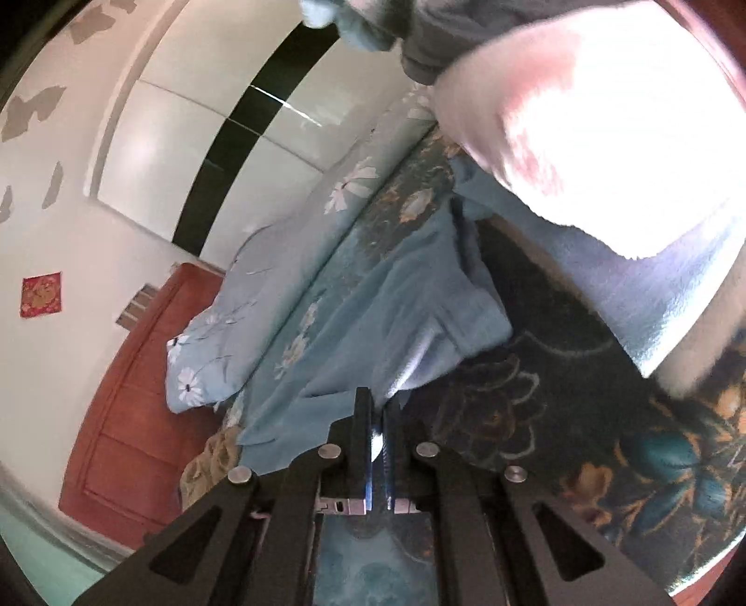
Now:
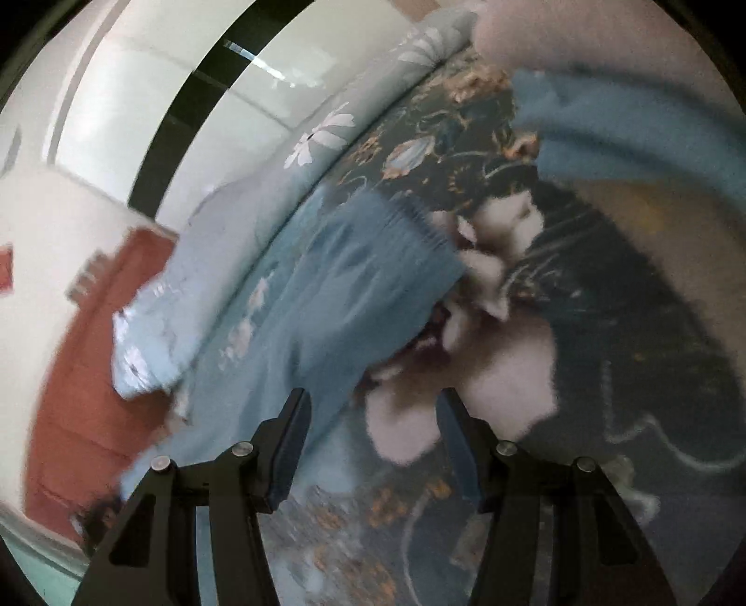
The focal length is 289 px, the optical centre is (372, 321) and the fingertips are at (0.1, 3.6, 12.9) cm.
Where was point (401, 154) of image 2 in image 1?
[412, 202]
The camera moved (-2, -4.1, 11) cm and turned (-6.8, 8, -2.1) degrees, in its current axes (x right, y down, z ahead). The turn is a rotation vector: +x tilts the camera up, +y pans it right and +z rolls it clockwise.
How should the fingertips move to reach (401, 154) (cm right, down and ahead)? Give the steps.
In image 1: (412, 202)
Lens distortion: significant, but it mostly cancels in the depth
Corrected for the turn = (412, 202) rotated by (6.8, -8, 2.1) degrees = (378, 162)
Shift in x = 378 - 401 = -23 px
Pixels from centre = 378 - 372 = 6 px
Depth = (focal length * move right - pixels from centre * move ahead) / shift = (289 * (-2) - 6 * 11) / (-23) = (-578 - 66) / (-23) = -644 / (-23) = 28.0 cm
Right of the camera ≈ 3.2 cm
Down from the camera ≈ -18.5 cm
Offset = (right, down, depth) - fingertips = (3.2, -18.5, 28.0) - (0.1, 3.6, 12.9) = (3.1, -22.1, 15.1) cm
Between the fingers? no
